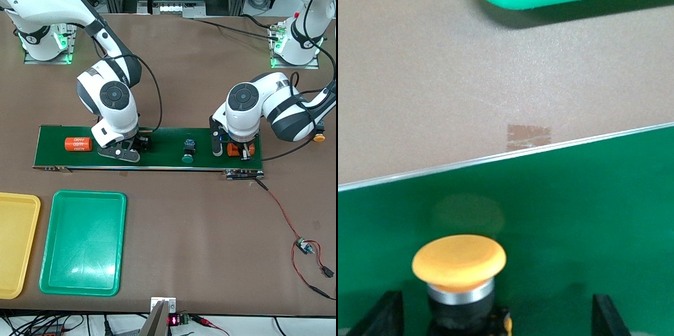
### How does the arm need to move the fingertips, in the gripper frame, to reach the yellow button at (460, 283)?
left: 1.4 cm, up: 2.3 cm, back: 3.0 cm

